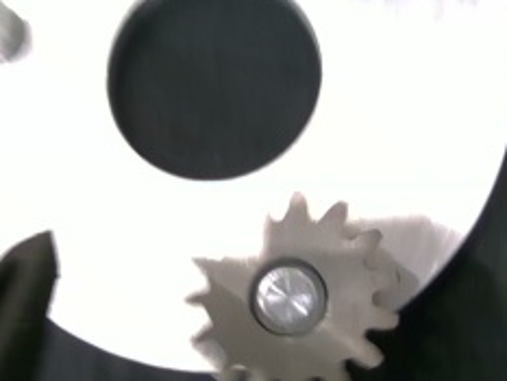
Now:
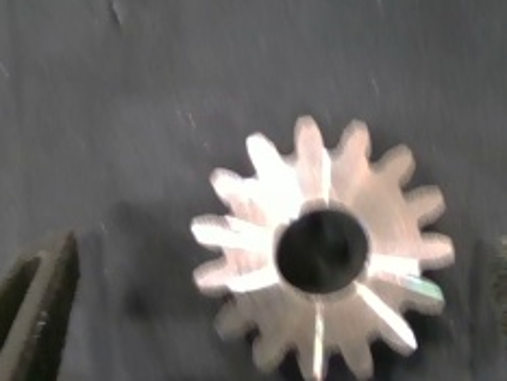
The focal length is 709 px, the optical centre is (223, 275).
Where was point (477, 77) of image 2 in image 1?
out of view
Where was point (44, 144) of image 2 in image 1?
out of view
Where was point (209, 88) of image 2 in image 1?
out of view
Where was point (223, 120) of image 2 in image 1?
out of view
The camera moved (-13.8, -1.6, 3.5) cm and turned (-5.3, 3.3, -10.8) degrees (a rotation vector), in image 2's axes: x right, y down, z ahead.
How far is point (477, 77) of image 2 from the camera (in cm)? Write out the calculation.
In image 1: out of view, so can't triangulate
Depth: about 13.5 cm
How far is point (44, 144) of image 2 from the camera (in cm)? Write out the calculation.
In image 1: out of view, so can't triangulate
Depth: about 13.8 cm
